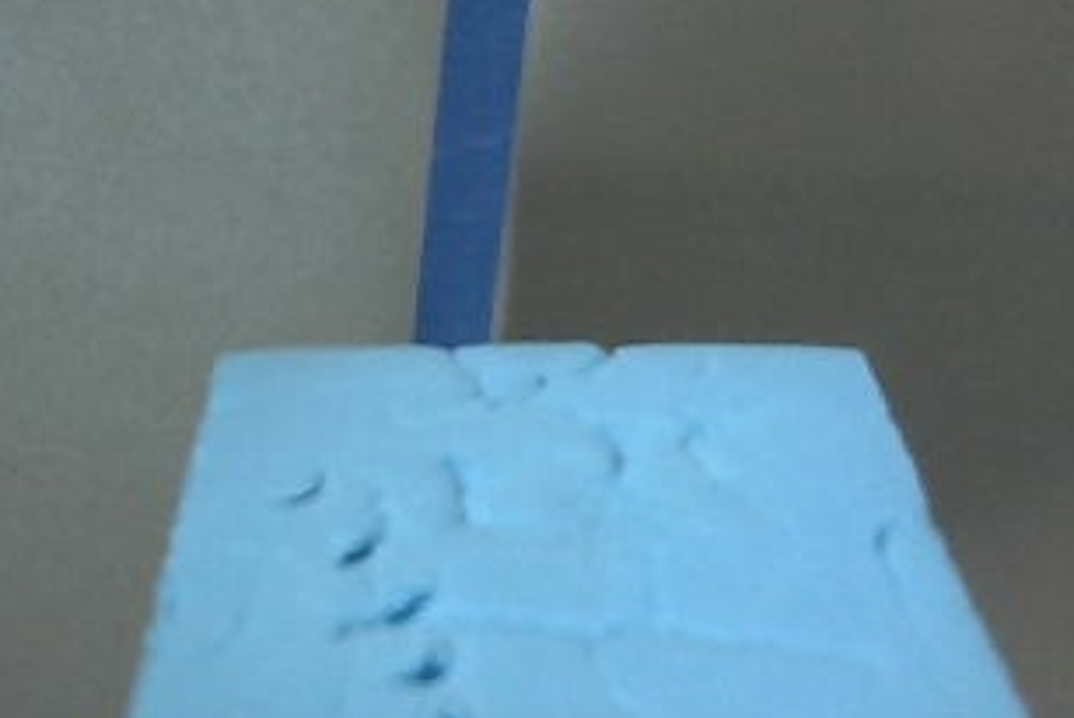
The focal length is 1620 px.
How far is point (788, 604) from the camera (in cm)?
11.3
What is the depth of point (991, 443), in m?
0.204
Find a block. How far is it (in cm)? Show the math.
Pixel: (575, 705)
Edge pixels: (138, 691), (1012, 691)
Apparent span = 1012 - 138 = 874 px
Actual span ≈ 5.7 cm
Distance = focal length * actual span / apparent span = 1620 * 5.7 / 874 = 10.6 cm
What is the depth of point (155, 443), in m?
0.218
